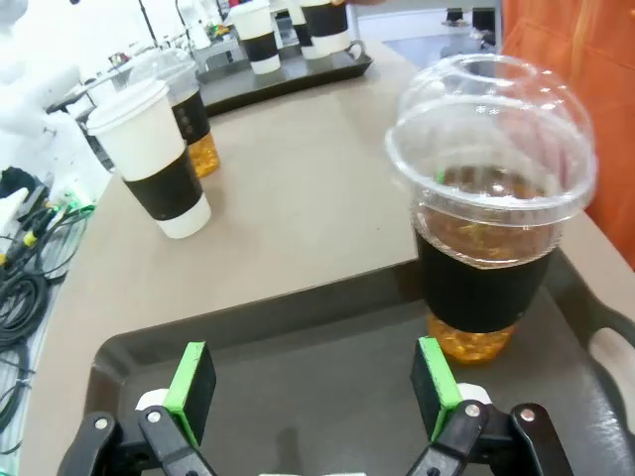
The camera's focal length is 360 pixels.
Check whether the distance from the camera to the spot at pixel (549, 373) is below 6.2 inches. no
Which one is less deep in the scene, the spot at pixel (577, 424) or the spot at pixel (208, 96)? the spot at pixel (577, 424)
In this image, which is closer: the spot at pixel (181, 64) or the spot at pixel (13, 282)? the spot at pixel (181, 64)
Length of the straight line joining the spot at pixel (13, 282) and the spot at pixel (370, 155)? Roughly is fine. 32 inches
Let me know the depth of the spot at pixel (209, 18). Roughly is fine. 84 inches
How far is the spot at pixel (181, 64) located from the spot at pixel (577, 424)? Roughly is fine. 20 inches
